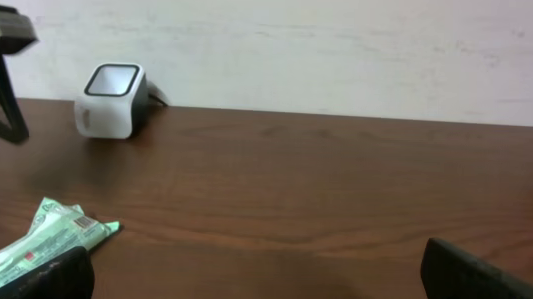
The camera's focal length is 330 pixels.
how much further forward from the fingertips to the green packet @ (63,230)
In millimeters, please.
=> Around 166 millimeters to go.
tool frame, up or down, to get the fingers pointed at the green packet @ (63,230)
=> The gripper should go down.
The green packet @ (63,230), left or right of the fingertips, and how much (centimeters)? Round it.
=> About 17 centimeters to the left.
